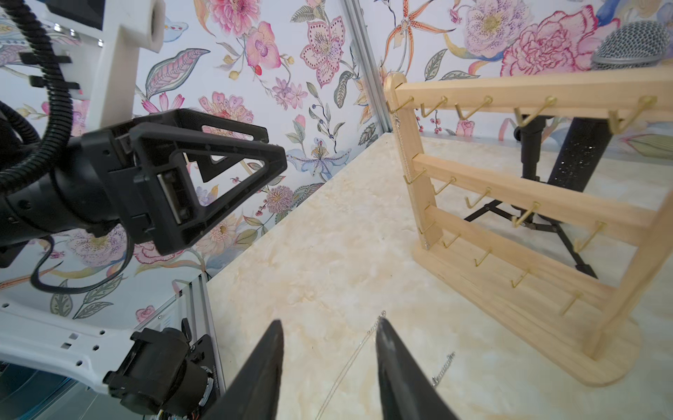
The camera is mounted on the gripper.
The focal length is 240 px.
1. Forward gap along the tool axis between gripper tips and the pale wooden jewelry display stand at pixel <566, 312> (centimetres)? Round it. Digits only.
13
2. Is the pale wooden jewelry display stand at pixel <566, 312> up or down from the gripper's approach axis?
down
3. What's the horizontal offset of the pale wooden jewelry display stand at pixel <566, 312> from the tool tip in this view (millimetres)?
right: 273
